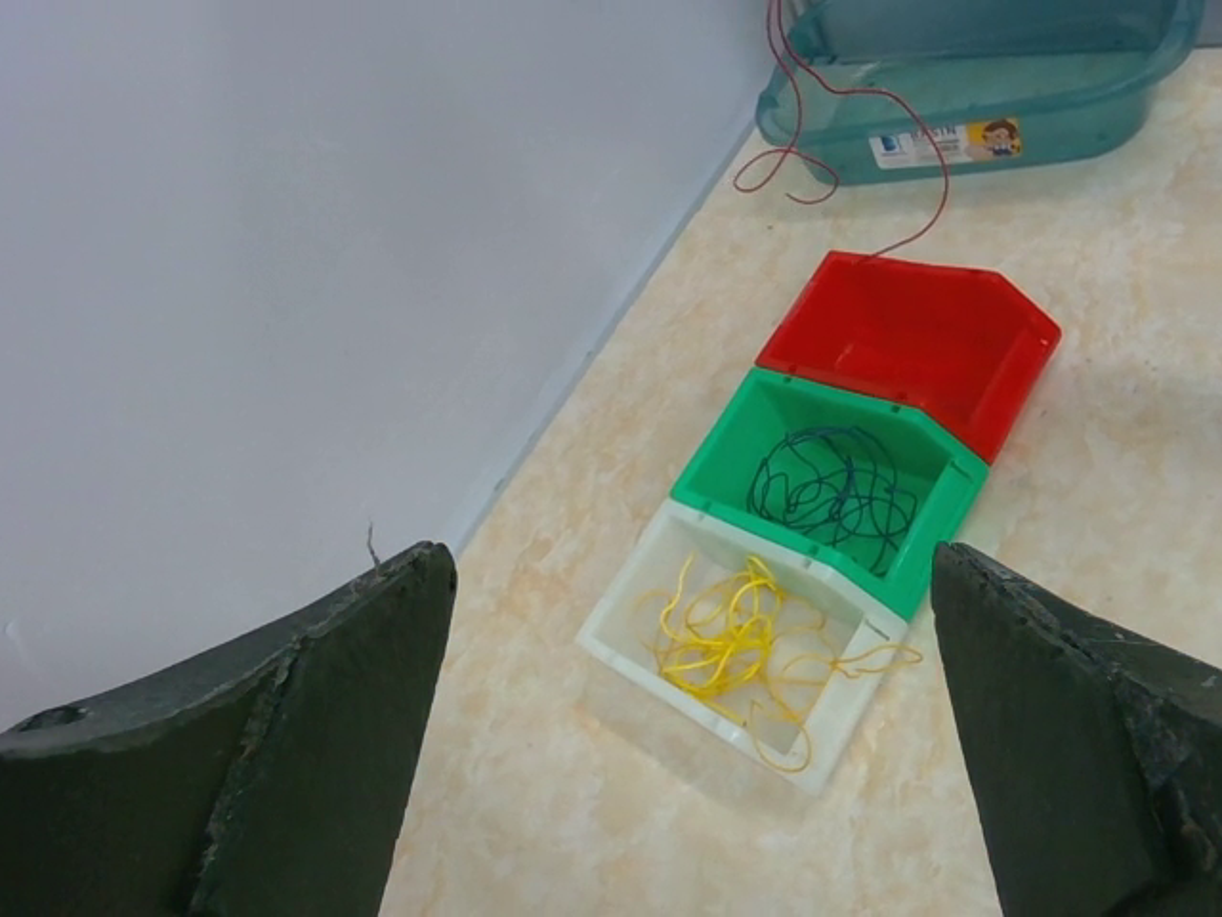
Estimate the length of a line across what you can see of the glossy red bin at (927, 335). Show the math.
True size ≈ 18.4 cm
Opposite edges: (805, 289), (1032, 385)
Size in pixels = √((1032 - 805)² + (385 - 289)²) = 246 px
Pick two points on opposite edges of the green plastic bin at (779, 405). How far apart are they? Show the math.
True size ≈ 18.3 cm
Opposite edges: (721, 415), (951, 536)
Size in pixels = √((951 - 721)² + (536 - 415)²) = 260 px
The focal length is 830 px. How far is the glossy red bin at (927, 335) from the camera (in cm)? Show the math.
Depth = focal length · true size / size in pixels = 830 · 18.4 / 246 = 62.1 cm
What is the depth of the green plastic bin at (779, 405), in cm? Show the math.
Depth = focal length · true size / size in pixels = 830 · 18.3 / 260 = 58.4 cm
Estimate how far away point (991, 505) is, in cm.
56.6
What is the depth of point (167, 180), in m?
0.553
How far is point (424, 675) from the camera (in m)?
0.134
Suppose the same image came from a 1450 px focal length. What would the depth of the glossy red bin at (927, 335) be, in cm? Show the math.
Depth = focal length · true size / size in pixels = 1450 · 18.4 / 246 = 108.5 cm
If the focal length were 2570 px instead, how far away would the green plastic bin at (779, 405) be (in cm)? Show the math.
Depth = focal length · true size / size in pixels = 2570 · 18.3 / 260 = 180.9 cm
